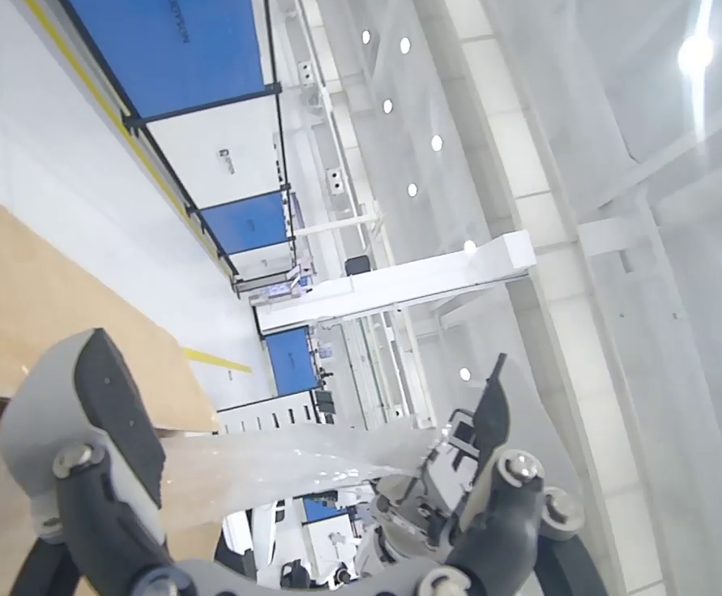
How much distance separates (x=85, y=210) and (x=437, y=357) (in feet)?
27.410

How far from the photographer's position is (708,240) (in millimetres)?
4985

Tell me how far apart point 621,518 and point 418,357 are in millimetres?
4673

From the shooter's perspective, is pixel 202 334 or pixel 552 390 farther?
pixel 552 390

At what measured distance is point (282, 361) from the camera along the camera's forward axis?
8.023 m

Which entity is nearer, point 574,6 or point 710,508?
point 710,508

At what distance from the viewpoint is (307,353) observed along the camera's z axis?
26.865 ft

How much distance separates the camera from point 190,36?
2250mm

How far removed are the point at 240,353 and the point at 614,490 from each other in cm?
609.3

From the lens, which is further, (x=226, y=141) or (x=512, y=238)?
(x=512, y=238)

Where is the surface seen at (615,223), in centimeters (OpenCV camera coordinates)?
(384.7, -111.8, 643.0)

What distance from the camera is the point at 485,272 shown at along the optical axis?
7827 millimetres

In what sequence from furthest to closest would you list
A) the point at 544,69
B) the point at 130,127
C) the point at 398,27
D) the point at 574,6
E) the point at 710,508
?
the point at 398,27 → the point at 544,69 → the point at 574,6 → the point at 710,508 → the point at 130,127

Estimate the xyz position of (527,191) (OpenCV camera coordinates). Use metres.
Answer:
(2.931, -1.871, 7.509)

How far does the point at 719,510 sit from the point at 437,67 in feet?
30.066

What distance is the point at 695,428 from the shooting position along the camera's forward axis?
5.330m

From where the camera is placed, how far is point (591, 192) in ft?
22.392

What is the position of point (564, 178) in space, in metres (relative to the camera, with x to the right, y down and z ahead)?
(3.507, -2.053, 7.373)

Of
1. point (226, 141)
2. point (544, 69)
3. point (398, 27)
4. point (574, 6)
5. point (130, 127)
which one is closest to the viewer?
point (130, 127)

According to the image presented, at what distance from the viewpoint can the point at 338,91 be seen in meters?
9.527

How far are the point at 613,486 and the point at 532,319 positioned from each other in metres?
2.972

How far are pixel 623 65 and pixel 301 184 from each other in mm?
5564

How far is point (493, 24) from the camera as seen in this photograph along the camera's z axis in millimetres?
8197
